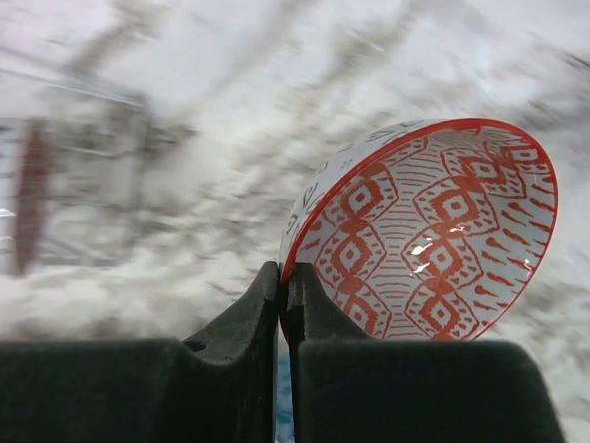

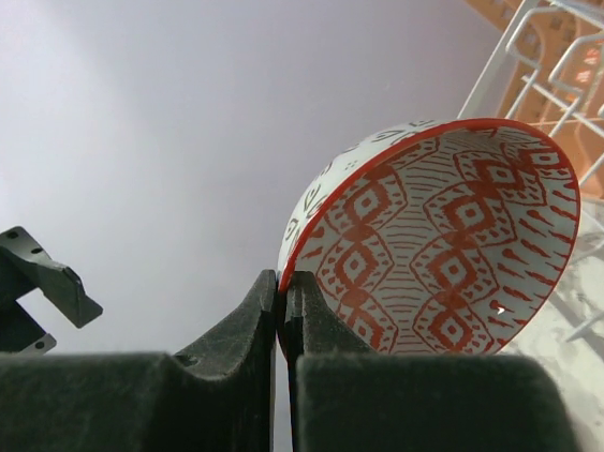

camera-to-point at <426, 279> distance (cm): 19.0
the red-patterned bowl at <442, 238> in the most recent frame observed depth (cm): 18.7
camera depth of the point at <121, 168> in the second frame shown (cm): 69.8
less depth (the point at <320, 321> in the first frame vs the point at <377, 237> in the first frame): point at <320, 321> in the first frame
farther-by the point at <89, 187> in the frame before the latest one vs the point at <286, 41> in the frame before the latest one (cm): 9.1
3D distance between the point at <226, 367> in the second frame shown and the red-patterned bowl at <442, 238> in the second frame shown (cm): 14.2
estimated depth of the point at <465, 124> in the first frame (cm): 13.4
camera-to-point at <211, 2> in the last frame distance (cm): 63.0
